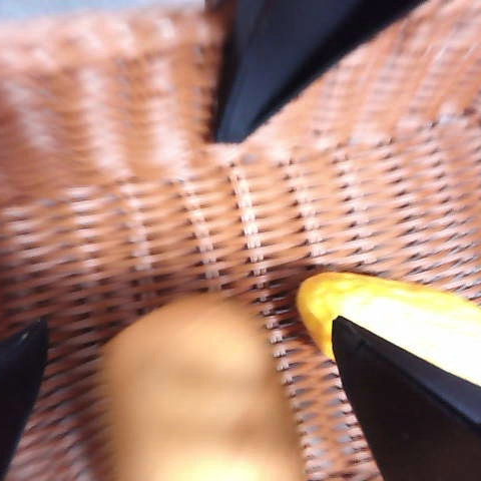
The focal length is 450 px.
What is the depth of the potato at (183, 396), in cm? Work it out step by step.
True size ≈ 5.9 cm
Endpoints: (103, 407), (282, 383)
Size in the image = √((282 − 103)² + (407 − 383)²) = 181 px
Distance = focal length × true size ÷ size in the image = 450 × 5.9 ÷ 181 = 14.7 cm
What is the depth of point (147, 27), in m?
0.129
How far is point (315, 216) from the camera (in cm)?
19.5
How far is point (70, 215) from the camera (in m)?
0.188
